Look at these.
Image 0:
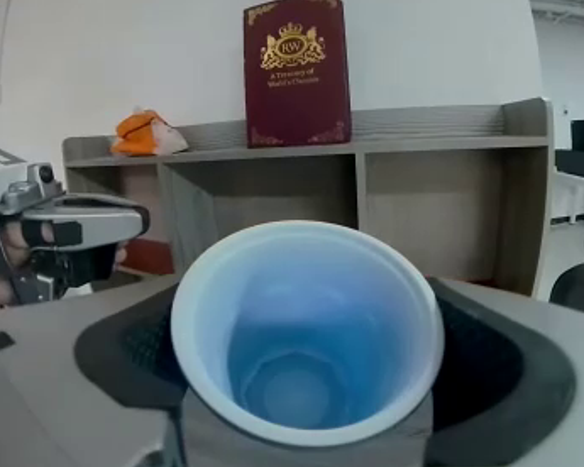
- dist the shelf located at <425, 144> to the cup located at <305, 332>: 25.8 cm
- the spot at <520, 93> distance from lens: 29.1 cm
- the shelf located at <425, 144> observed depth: 26.6 cm
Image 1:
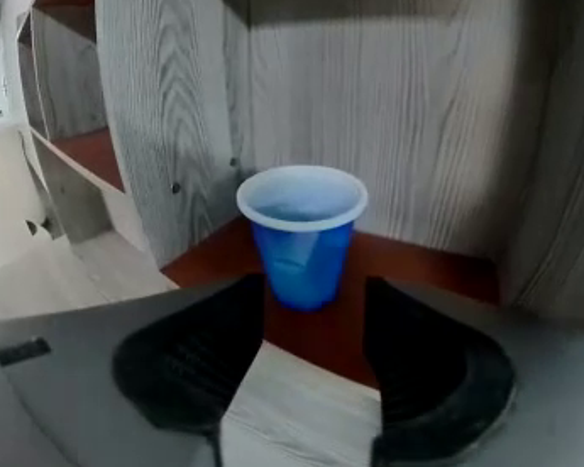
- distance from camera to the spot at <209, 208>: 23.6 cm
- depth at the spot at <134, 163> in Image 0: 40.0 cm
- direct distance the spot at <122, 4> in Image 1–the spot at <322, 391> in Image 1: 47.2 cm
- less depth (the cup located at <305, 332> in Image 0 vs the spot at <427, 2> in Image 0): the cup located at <305, 332> in Image 0
